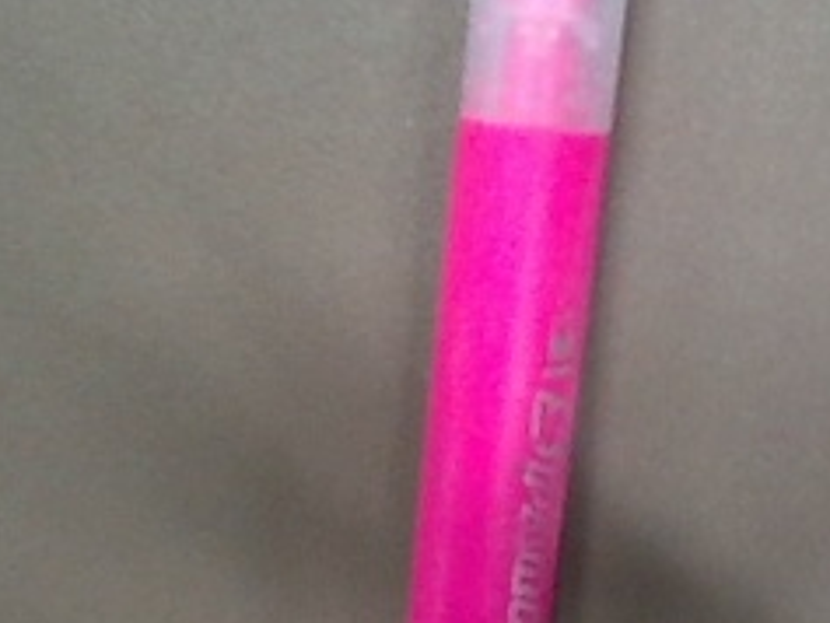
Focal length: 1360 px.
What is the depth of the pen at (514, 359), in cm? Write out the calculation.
True size ≈ 1.5 cm
Endpoints: (437, 351), (587, 367)
Apparent size = √((587 − 437)² + (367 − 351)²) = 151 px
Depth = focal length × true size / apparent size = 1360 × 1.5 / 151 = 13.5 cm
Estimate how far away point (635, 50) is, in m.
0.14
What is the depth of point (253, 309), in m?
0.15
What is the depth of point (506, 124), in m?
0.13
